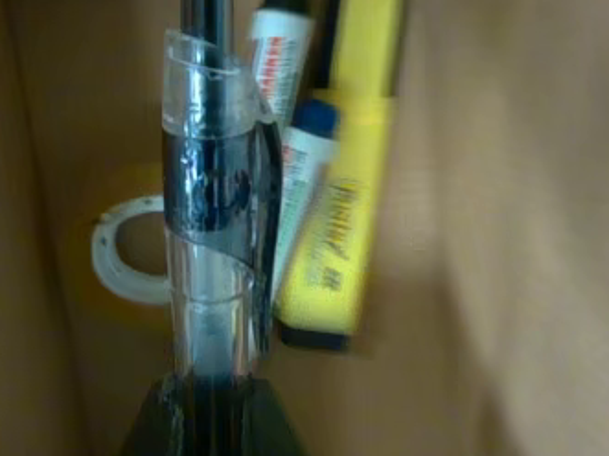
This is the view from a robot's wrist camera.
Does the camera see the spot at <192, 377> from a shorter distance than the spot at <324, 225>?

yes

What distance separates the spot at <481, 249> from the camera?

7.5 in

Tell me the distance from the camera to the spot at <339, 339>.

8.1 in

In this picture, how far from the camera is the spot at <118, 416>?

8.2 in

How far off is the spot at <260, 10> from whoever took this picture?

6.9 in

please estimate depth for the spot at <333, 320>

7.9 in

